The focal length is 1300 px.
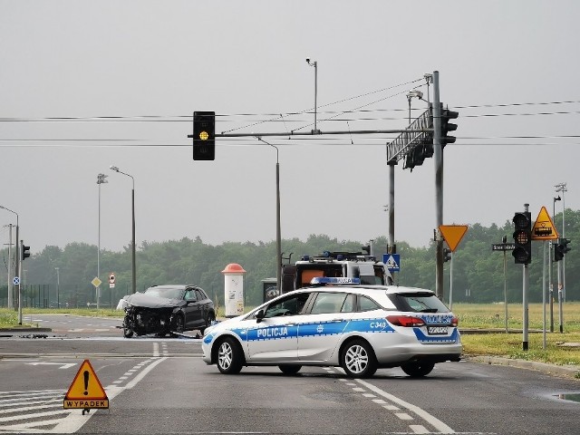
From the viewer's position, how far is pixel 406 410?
15.2m

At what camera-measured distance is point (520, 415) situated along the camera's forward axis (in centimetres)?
1463

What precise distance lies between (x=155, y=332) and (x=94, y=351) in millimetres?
7579

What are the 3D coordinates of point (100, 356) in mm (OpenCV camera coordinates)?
(-4598, 3369, 31578)

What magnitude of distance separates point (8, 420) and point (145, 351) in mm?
20806

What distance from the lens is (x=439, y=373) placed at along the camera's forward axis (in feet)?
78.7

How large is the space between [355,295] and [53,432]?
34.2 ft

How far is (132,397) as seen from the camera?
17.3m

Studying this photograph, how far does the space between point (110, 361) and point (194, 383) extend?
873 cm

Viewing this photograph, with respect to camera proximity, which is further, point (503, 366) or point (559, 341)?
point (559, 341)

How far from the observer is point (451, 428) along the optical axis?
13.1 metres

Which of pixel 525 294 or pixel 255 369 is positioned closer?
pixel 255 369

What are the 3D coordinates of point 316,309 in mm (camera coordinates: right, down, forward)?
(464, 1598, 22656)

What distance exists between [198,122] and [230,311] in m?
30.8

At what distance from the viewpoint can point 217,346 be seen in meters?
23.6

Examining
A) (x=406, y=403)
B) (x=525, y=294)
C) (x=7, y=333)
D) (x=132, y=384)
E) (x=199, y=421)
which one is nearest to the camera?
(x=199, y=421)

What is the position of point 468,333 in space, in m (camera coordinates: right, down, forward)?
(6.20, 4.02, 45.41)

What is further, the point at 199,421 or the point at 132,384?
the point at 132,384

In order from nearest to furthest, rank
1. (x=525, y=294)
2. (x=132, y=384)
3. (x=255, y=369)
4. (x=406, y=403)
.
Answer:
(x=406, y=403), (x=132, y=384), (x=255, y=369), (x=525, y=294)

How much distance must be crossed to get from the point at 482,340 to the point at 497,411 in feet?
70.1

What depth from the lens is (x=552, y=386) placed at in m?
20.2

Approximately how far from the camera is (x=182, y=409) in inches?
604

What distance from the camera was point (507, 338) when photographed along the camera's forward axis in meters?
37.5
